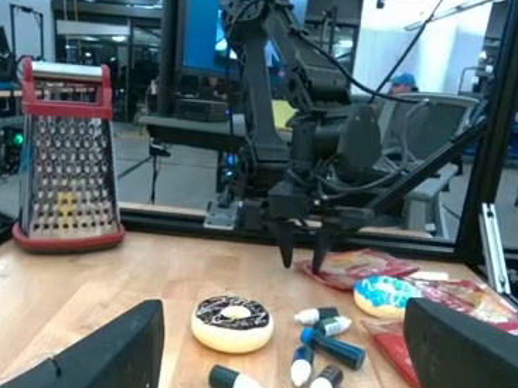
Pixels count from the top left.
Horizontal move in the image needed to bring the donut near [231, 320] to the red snack packet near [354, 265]: right.
In distance from the camera, the donut compared with the red snack packet is closer.
